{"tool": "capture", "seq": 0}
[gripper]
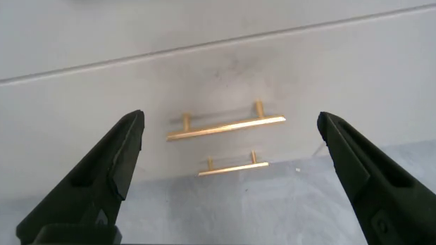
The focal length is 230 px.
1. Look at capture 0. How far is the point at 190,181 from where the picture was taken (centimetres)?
73.1 cm
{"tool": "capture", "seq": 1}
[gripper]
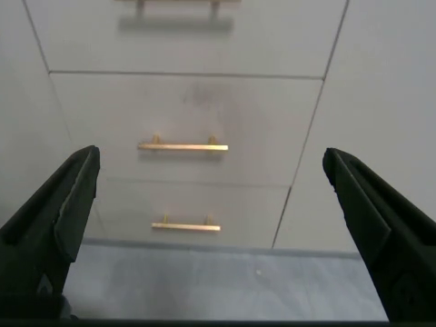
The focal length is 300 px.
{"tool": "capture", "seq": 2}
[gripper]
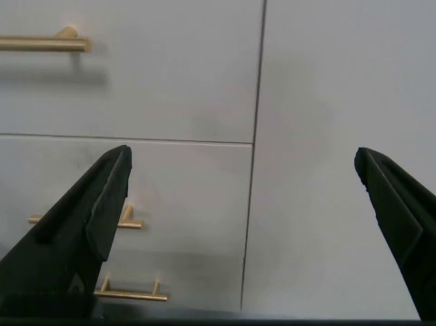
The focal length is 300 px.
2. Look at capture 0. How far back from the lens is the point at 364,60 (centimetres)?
22.8 cm
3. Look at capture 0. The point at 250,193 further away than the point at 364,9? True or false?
true
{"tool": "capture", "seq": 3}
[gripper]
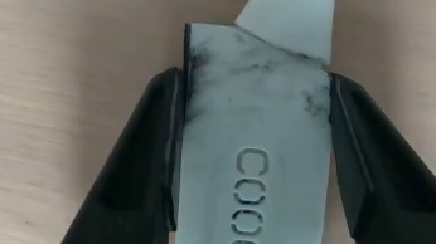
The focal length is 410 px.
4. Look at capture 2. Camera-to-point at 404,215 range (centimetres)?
8.8 cm
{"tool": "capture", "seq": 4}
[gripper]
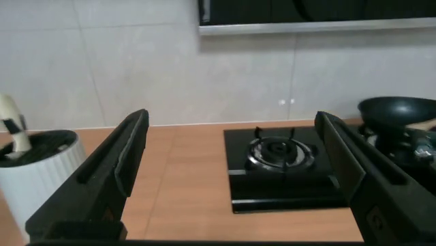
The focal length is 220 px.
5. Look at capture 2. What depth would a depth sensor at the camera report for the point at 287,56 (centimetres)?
21.8 cm
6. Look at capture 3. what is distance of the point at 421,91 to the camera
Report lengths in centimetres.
12.4 cm
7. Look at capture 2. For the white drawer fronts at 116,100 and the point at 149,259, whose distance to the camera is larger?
the point at 149,259
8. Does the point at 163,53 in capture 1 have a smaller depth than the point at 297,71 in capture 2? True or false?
false
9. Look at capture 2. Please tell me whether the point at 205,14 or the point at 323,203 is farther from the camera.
the point at 323,203
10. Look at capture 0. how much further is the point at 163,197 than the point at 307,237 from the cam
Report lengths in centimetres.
9.7 cm
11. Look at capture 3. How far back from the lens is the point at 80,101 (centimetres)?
12.4 cm
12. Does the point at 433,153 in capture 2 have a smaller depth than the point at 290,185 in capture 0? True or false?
true
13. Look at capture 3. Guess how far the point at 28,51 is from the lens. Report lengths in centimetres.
12.1 cm
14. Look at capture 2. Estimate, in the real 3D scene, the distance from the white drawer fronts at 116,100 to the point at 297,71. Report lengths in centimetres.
15.2 cm
